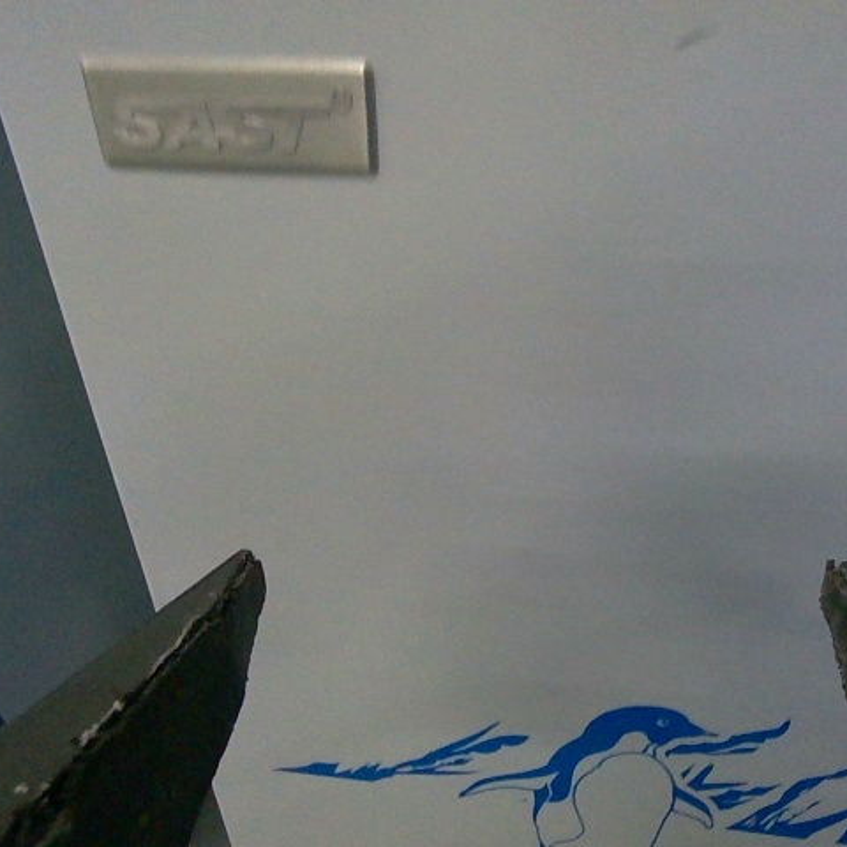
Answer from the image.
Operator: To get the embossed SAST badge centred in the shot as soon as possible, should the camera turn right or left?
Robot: Left
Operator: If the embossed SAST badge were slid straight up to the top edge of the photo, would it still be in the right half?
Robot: No
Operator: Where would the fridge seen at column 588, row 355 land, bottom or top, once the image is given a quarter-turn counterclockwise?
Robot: Top
